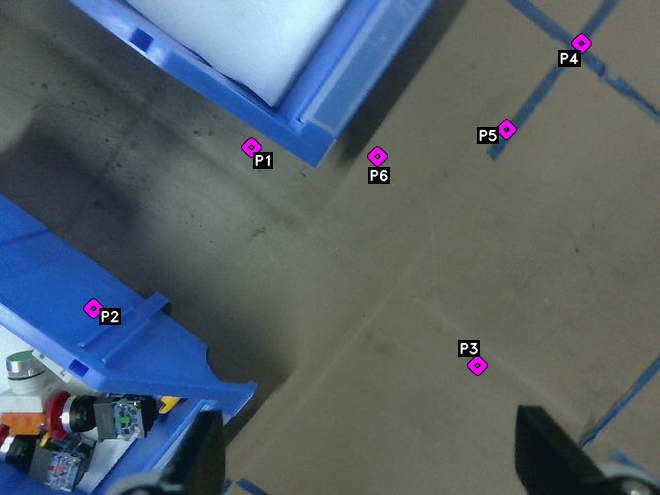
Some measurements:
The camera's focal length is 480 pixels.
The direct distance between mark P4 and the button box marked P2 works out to 41.7 centimeters.
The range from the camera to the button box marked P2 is 34.7 centimeters.
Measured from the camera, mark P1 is 38.7 centimeters away.
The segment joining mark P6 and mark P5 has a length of 10.4 centimeters.
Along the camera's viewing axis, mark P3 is 42.2 centimeters out.
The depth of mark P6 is 38.6 centimeters.
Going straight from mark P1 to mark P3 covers 27.1 centimeters.
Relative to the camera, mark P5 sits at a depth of 38.0 centimeters.
